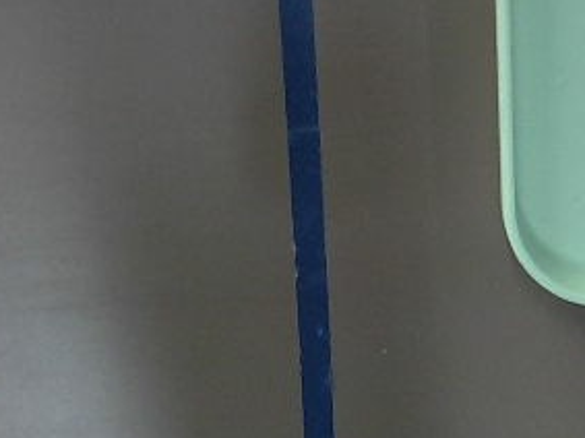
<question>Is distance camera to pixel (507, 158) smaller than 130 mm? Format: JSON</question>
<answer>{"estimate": false}</answer>
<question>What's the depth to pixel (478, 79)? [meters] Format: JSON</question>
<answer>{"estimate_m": 0.291}</answer>
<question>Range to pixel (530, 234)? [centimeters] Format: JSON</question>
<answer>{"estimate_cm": 30.0}</answer>
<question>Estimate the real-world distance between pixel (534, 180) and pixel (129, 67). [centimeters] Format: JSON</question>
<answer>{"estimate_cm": 12.6}</answer>
